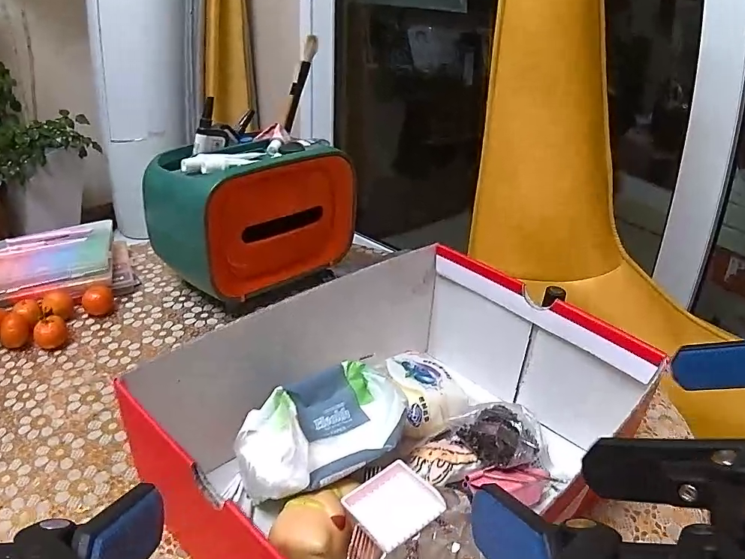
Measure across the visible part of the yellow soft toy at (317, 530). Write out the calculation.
Physical size ≈ 4.3 cm
Edges: (273, 521), (350, 538)
Size in pixels = √((350 − 273)² + (538 − 521)²) = 79 px
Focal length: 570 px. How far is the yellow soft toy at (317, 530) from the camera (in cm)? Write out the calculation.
Depth = focal length × physical size ÷ size in pixels = 570 × 4.3 ÷ 79 = 31.0 cm
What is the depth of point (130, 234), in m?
1.778
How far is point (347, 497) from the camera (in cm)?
30.7
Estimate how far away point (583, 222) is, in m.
0.573
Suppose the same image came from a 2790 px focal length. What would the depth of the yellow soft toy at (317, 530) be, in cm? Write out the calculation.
Depth = focal length × physical size ÷ size in pixels = 2790 × 4.3 ÷ 79 = 151.9 cm
